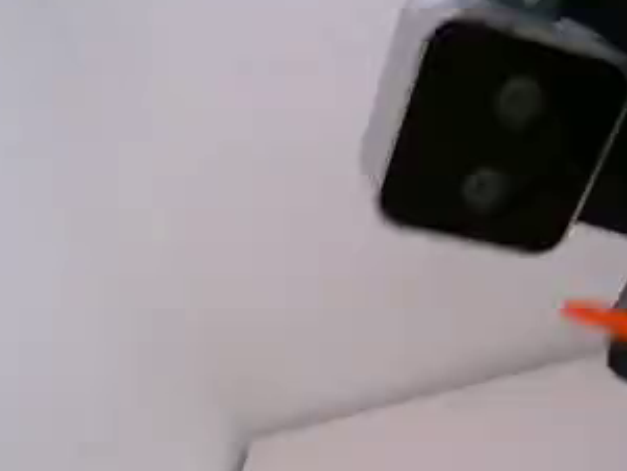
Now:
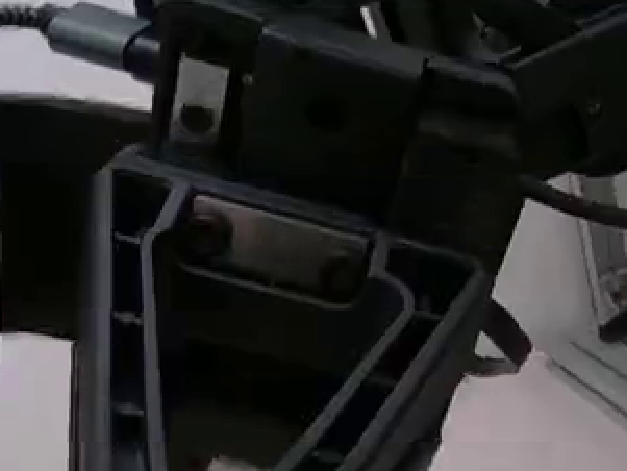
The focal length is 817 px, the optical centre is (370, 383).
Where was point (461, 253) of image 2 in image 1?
moved
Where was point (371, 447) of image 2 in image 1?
moved
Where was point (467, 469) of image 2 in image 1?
out of view
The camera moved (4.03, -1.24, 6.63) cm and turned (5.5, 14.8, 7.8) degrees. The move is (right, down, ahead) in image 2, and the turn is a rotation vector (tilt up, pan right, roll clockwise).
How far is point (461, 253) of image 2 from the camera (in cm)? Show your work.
Match in image 1: it moved, so can't triangulate
Depth ~ 13.2 cm
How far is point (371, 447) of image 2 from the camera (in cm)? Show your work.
Match in image 1: it moved, so can't triangulate
Depth ~ 10.4 cm
